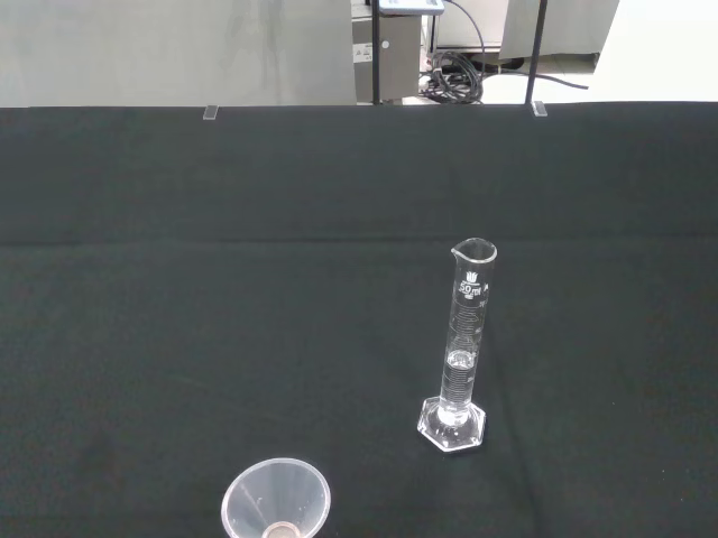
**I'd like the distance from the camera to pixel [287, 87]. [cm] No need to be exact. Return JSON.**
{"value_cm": 218}

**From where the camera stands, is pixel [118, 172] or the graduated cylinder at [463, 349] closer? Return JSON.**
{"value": "graduated cylinder at [463, 349]"}

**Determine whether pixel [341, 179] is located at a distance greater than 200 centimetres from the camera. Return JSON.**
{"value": false}

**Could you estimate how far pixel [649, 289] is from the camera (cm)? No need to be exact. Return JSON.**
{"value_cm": 74}

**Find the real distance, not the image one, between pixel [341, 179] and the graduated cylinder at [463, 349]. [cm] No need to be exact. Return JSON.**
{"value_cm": 42}

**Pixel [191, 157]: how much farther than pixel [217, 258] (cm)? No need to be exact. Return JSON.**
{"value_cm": 16}

